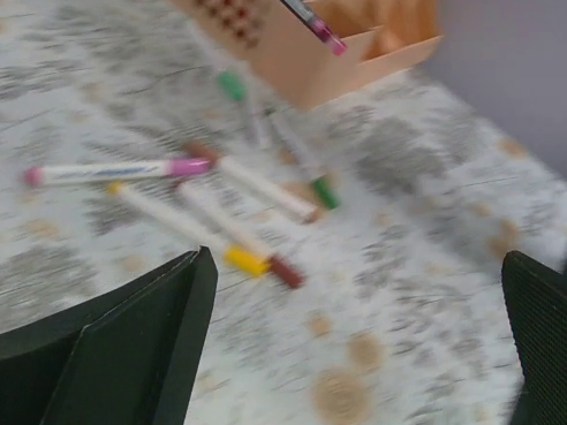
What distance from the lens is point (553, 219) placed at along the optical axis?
560 millimetres

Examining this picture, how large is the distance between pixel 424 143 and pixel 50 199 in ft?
1.285

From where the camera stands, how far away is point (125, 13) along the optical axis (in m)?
0.531

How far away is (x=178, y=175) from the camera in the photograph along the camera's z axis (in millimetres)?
405

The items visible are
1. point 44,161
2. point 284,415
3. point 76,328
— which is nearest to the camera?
point 76,328

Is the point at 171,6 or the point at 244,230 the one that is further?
the point at 171,6

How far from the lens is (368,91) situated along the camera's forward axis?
60.0cm

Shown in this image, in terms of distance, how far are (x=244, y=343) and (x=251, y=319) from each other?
0.019 meters

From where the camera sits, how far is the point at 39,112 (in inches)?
15.86

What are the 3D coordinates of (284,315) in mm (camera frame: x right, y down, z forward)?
(2, 71, 354)

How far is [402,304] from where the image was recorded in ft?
1.295

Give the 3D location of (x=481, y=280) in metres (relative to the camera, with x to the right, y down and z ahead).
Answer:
(0.186, 0.064, 0.445)

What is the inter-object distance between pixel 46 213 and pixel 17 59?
6.46 inches

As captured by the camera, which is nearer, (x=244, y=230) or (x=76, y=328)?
(x=76, y=328)

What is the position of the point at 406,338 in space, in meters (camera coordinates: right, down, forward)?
(0.095, 0.096, 0.374)

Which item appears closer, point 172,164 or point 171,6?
point 172,164

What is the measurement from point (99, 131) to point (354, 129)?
25.4 centimetres

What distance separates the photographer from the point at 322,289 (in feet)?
1.244

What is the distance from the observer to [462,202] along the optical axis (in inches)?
20.35

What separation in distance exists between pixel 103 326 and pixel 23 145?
32.8 centimetres

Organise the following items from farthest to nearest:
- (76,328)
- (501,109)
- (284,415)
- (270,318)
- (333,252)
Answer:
1. (501,109)
2. (333,252)
3. (270,318)
4. (284,415)
5. (76,328)

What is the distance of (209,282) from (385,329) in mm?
254

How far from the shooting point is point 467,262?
455mm
